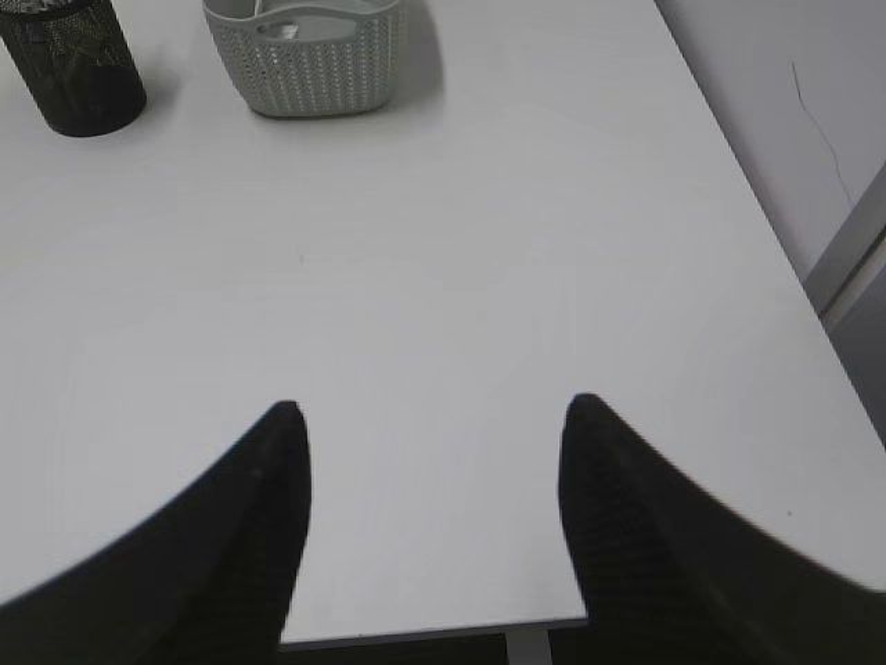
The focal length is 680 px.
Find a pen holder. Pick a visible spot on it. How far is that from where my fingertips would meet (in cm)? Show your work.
Where the fingertips would meet: at (439, 450), depth: about 12.1 cm
Pen holder: at (74, 67), depth: about 48.2 cm
Ahead = object depth - fingertip depth = 48.2 - 12.1 = 36.1 cm
Right of the fingertips: about -26.1 cm
Down from the fingertips: about -19.5 cm
Distance = sqrt(ahead^2 + right^2 + down^2) = sqrt(36.1^2 + (-26.1)^2 + (-19.5)^2) = 48.6 cm
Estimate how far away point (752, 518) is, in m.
0.34
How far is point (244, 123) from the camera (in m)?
0.53
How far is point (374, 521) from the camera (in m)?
0.34
